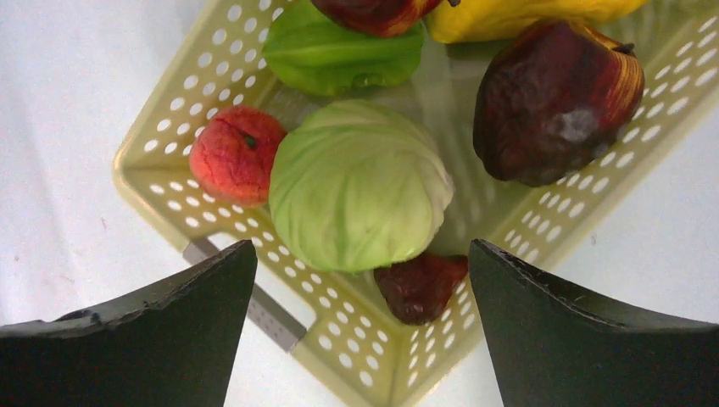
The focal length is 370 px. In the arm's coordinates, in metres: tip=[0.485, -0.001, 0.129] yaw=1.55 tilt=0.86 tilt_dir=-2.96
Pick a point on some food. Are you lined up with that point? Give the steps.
Food: at (355, 182)
Where the gripper would land if it went straight down: (372, 239)
Error right in the image ≈ -0.008 m
Error up in the image ≈ 0.027 m
Image right, in the arm's axes = (cos(yaw), sin(yaw)) = (cos(1.55), sin(1.55)) = (0.021, 1.000)
Image up, in the arm's axes = (-sin(yaw), cos(yaw)) = (-1.000, 0.021)
Move = error right × image right + error up × image up = -0.008 × (0.021, 1.000) + 0.027 × (-1.000, 0.021) = (-0.027, -0.007) m
Target = tip + move = (0.485, -0.001) + (-0.027, -0.007) = (0.458, -0.008) m
Distance to move = √((-0.027)² + (-0.007)²) = 0.028 m
Lined up (within 0.02 m)? 0.028 ≥ 0.02, so no
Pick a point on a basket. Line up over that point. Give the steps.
Basket: at (195, 85)
Where the gripper would land if it went straight down: (372, 239)
Error right in the image ≈ -0.106 m
Error up in the image ≈ 0.083 m
Image right, in the arm's axes = (cos(yaw), sin(yaw)) = (cos(1.55), sin(1.55)) = (0.021, 1.000)
Image up, in the arm's axes = (-sin(yaw), cos(yaw)) = (-1.000, 0.021)
Move = error right × image right + error up × image up = -0.106 × (0.021, 1.000) + 0.083 × (-1.000, 0.021) = (-0.085, -0.104) m
Target = tip + move = (0.485, -0.001) + (-0.085, -0.104) = (0.400, -0.105) m
Distance to move = √((-0.085)² + (-0.104)²) = 0.134 m
Lined up already (within 0.02 m)? 0.134 ≥ 0.02, so no
